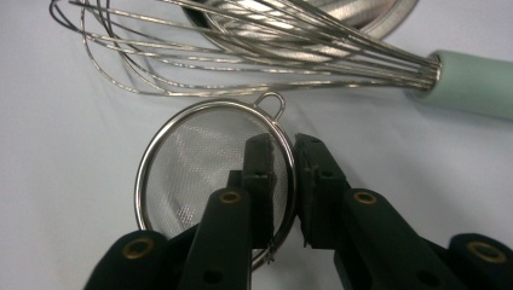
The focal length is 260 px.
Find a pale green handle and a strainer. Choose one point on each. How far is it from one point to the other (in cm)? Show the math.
Pale green handle: pixel (472, 88), depth ≈ 11.0 cm
Strainer: pixel (195, 150), depth ≈ 9.9 cm
Gap across the image ≈ 11.7 cm
Depth gap = 11.0 − 9.9 = 1.1 cm
Distance = √(gap across the image² + depth gap²) = √(11.7² + 1.1²) = 11.8 cm
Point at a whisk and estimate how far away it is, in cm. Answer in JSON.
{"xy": [287, 48], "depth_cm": 13.9}
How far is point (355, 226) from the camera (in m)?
0.062
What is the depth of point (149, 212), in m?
0.101
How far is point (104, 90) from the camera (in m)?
0.149
